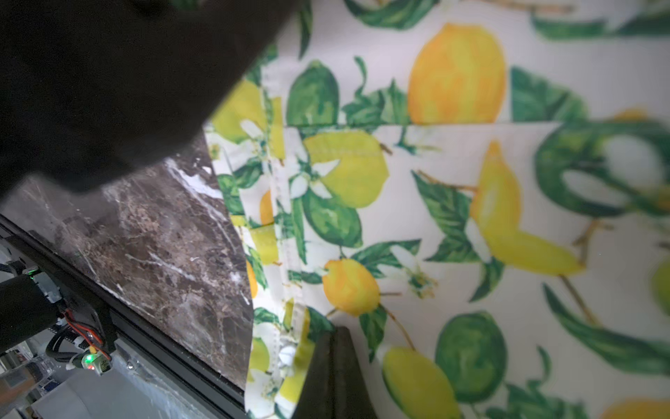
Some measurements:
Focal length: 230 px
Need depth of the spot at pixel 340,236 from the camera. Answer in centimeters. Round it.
8 cm.
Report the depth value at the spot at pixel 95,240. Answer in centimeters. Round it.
21 cm.
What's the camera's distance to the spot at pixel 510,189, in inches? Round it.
2 in.
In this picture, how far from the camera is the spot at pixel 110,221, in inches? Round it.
7 in.
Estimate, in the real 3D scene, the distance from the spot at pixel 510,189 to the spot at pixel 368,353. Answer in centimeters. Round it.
7 cm.
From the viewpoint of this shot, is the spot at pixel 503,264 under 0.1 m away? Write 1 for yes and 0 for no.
1
